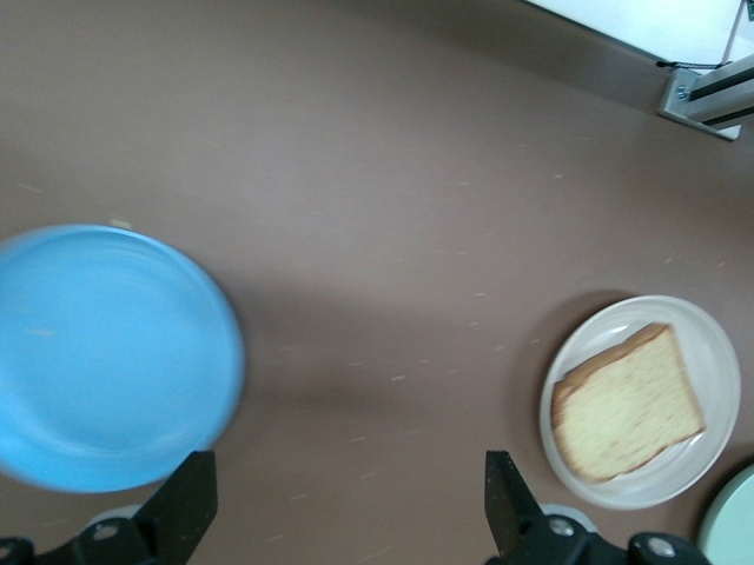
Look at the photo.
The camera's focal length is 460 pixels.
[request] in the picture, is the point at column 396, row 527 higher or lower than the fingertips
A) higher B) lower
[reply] B)
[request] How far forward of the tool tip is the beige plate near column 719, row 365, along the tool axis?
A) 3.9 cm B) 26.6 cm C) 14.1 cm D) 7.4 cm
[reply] B)
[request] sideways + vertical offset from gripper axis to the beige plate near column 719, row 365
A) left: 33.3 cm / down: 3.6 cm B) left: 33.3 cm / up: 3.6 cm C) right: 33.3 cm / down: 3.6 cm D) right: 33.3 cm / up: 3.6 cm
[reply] C)
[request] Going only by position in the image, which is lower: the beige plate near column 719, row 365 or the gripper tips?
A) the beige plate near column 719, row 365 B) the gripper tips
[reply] B)
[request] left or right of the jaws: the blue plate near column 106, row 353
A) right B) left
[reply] B)
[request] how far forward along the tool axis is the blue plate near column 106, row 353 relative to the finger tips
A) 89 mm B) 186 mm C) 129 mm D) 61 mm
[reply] B)
